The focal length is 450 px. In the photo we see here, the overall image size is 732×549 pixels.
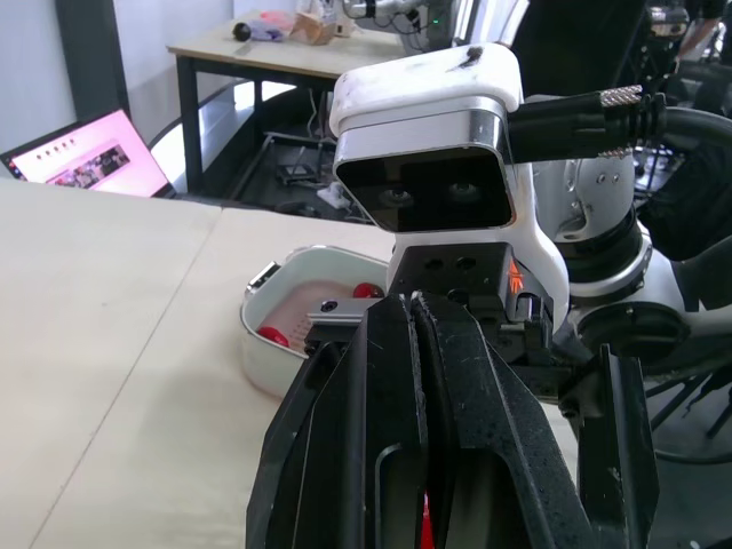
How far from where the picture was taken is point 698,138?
3.94 inches

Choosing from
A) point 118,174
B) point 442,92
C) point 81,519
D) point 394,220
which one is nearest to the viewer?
point 442,92

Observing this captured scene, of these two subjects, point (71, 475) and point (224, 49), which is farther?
point (224, 49)

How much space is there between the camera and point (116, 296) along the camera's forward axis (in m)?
0.45

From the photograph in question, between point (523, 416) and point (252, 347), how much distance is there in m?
0.31

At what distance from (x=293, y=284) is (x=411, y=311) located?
36.9 centimetres

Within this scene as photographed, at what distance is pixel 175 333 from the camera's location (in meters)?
0.42

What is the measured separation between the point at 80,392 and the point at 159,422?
0.07m

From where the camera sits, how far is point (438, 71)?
106 mm

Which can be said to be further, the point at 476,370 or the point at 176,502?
the point at 176,502

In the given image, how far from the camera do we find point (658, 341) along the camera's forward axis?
0.28 metres

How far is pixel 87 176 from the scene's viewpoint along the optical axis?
2.790 ft

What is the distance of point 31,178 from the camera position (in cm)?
77.0

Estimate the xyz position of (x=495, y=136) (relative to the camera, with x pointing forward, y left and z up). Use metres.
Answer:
(0.099, -0.028, 0.030)

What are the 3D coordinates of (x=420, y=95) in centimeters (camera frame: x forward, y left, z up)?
(10.3, -1.2, 4.1)

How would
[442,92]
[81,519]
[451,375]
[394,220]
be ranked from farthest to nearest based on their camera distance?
[81,519] > [394,220] > [442,92] > [451,375]

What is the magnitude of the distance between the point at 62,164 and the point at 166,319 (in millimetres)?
582

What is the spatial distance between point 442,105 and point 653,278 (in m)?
0.24

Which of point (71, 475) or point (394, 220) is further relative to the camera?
point (71, 475)

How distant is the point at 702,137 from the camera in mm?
99

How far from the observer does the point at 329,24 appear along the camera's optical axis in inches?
60.40

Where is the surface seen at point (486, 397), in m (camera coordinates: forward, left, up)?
(0.062, -0.016, -0.017)

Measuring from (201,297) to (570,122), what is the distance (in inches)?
16.93
